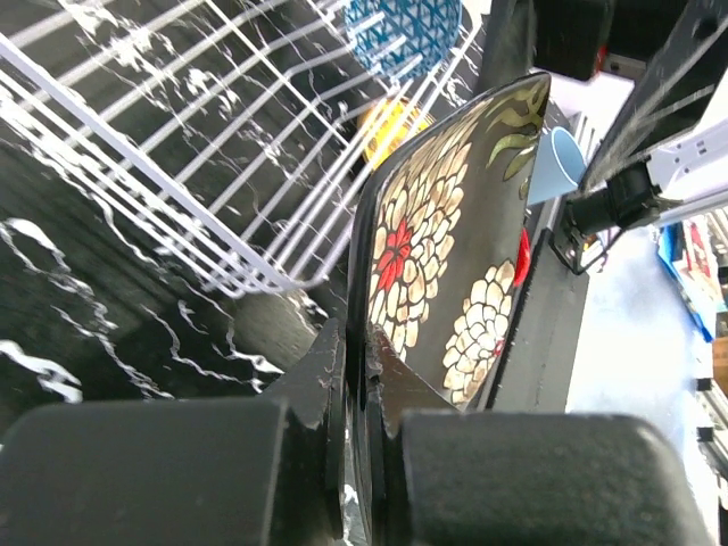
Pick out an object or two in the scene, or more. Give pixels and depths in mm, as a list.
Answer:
- blue patterned bowl (404, 29): 452 mm

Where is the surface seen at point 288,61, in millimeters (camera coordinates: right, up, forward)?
(-76, 213, 436)

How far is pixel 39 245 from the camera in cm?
26.8

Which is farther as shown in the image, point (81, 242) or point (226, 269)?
point (226, 269)

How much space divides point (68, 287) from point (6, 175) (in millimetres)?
77

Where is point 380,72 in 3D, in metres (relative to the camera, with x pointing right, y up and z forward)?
(0.016, 0.220, 0.473)

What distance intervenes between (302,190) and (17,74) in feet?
0.70

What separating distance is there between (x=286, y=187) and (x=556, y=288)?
427 millimetres

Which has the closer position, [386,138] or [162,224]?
[162,224]

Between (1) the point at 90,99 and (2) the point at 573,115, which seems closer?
(1) the point at 90,99

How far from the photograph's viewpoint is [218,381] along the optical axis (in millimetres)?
312

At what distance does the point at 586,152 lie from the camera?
0.84m

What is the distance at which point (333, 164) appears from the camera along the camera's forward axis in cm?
43.4

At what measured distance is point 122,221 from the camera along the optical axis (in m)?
0.30

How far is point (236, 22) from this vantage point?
0.41 metres

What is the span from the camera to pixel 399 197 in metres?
0.15

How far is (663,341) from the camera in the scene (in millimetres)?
819

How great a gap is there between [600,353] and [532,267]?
0.18m
